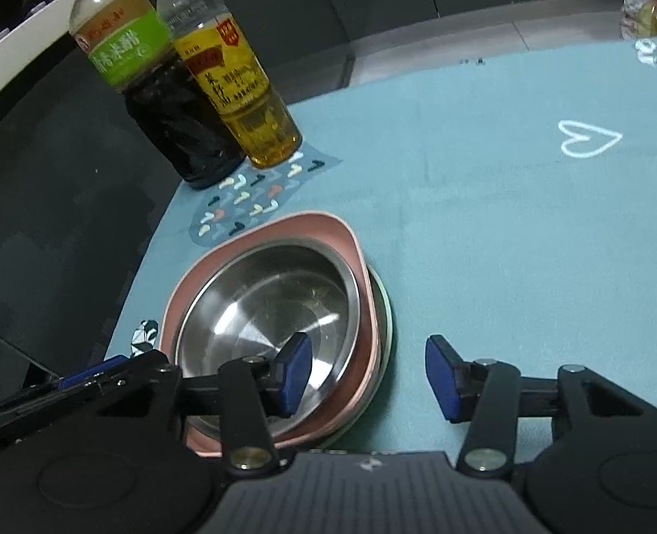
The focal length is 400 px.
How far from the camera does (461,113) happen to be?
288 mm

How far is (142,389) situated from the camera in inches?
3.29

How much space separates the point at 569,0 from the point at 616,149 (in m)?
1.482

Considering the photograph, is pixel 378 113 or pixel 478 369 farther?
pixel 378 113

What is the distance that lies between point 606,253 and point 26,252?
50.1cm

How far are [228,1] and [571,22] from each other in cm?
127.3

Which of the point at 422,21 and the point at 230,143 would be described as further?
the point at 422,21

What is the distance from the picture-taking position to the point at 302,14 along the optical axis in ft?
3.502

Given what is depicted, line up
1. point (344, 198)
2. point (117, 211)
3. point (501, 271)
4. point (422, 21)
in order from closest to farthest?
1. point (501, 271)
2. point (344, 198)
3. point (117, 211)
4. point (422, 21)

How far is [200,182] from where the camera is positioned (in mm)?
377

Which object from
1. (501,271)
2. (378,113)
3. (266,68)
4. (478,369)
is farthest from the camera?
(266,68)

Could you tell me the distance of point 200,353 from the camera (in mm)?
196

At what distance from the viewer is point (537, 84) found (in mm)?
272

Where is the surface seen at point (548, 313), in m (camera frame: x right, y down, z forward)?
(0.108, 0.024, 0.176)

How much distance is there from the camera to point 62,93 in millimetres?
379

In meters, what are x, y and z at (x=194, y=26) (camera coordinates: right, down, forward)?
(-0.105, -0.176, 0.249)

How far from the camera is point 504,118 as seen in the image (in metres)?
0.265

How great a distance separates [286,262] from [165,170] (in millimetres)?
445

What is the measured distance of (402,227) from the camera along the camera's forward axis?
249mm

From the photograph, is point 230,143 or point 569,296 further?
point 230,143

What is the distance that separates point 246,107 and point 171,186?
1.030ft

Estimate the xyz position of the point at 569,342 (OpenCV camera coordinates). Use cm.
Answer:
(11.3, 3.7, 16.4)

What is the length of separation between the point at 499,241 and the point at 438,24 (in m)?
1.499
